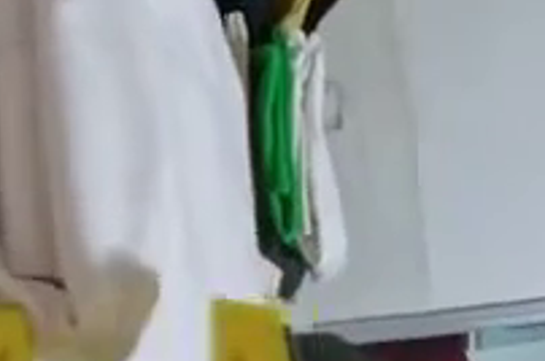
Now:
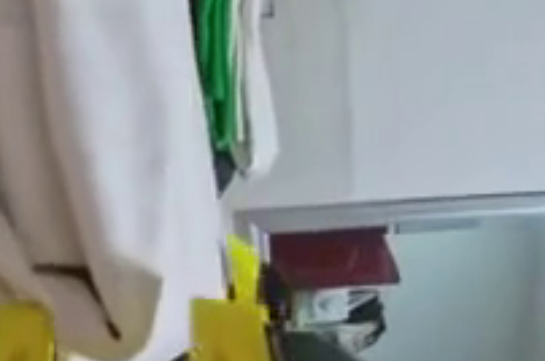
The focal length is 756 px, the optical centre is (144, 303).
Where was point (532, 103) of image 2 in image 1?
out of view
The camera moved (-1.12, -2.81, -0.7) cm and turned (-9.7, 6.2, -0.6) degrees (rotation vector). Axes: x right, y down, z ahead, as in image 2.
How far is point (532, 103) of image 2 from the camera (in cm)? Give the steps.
Match in image 1: out of view, so can't triangulate
Depth by eye ≈ 147.6 cm
